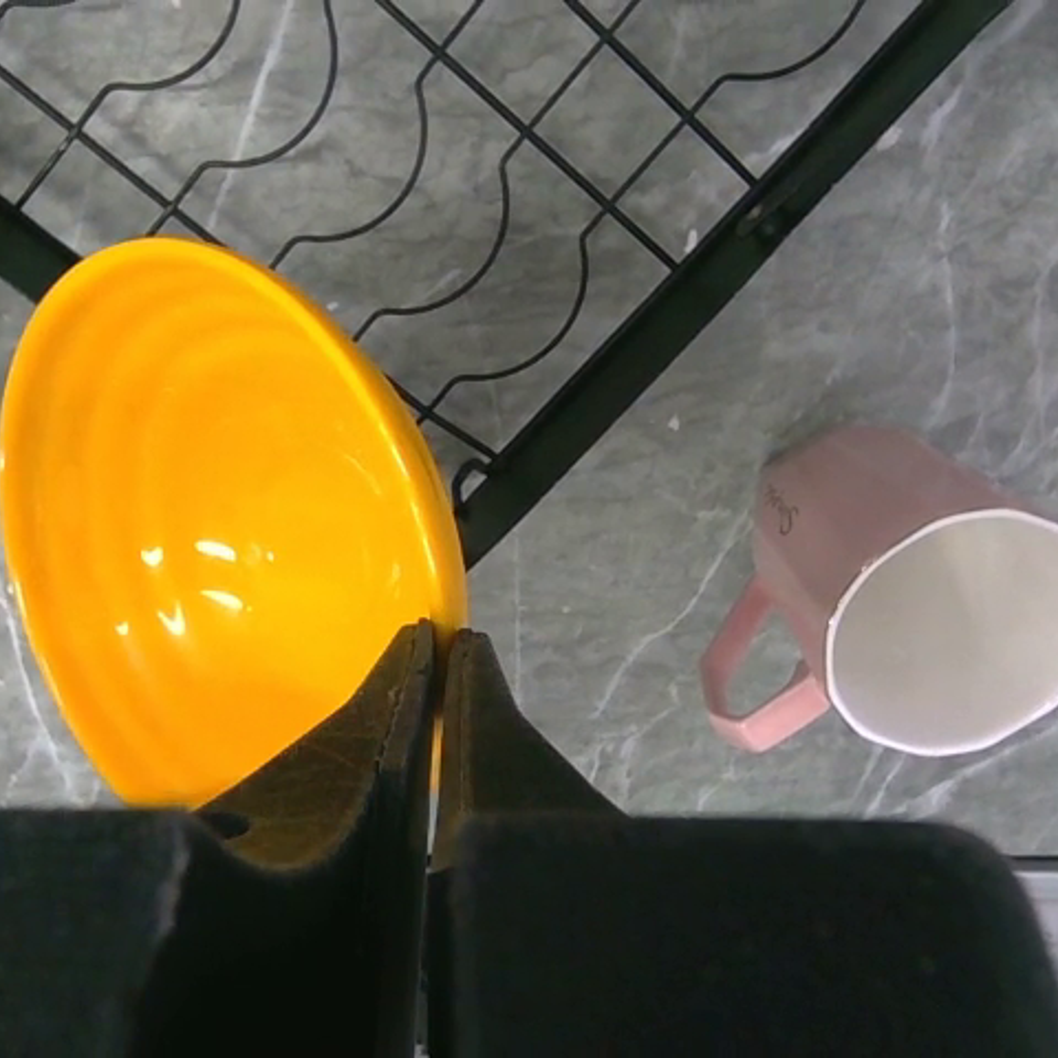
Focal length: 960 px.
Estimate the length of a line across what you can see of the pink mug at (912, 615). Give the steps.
True size ~ 8.6 cm
Opposite edges: (872, 739), (961, 466)
Size in the image = sqrt((961 - 872)**2 + (739 - 466)**2) = 287 px
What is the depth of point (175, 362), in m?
0.181
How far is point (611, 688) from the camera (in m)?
0.412
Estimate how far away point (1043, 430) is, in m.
0.374
